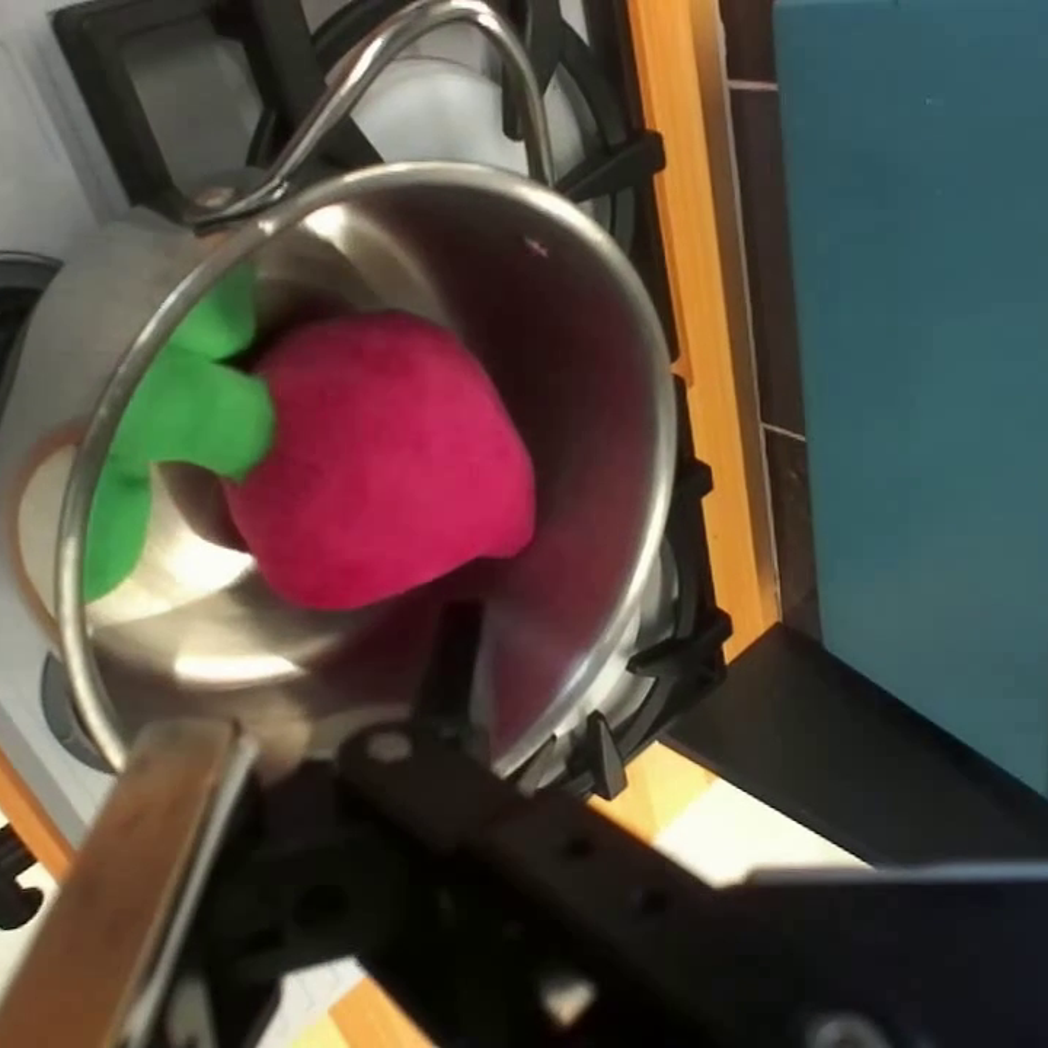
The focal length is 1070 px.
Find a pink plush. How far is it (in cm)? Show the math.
Location: (382, 497)
Edges: (229, 501), (503, 407)
Apparent span = √((503 − 229)² + (501 − 407)²) = 290 px
Real span ≈ 6.1 cm
Depth = focal length × real span / apparent span = 1070 × 6.1 / 290 = 22.5 cm
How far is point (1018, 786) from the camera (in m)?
0.367
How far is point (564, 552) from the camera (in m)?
0.259
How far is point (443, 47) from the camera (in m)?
0.255
